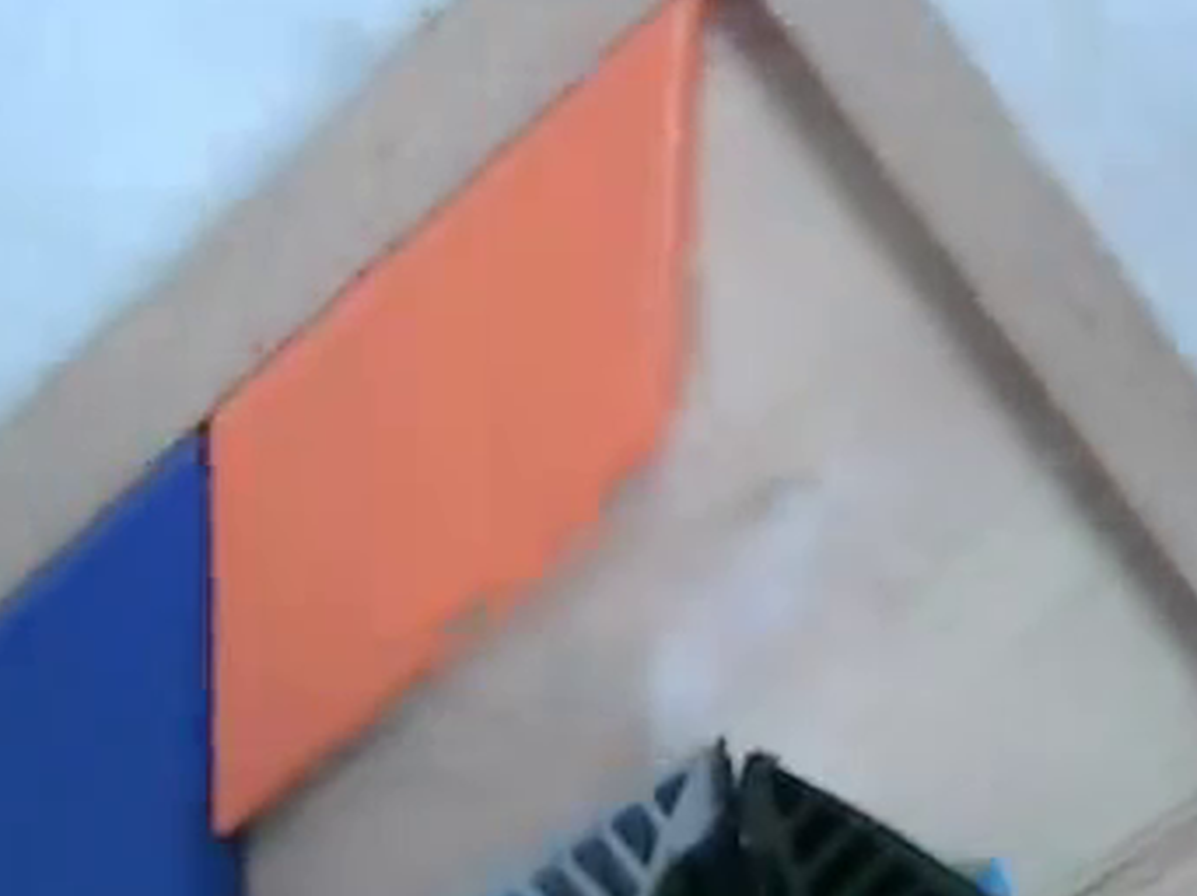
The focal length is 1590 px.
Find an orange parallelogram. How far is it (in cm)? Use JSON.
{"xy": [421, 453], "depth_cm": 11.6}
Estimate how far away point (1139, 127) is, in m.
0.113
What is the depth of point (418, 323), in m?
0.114
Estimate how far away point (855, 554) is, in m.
0.123
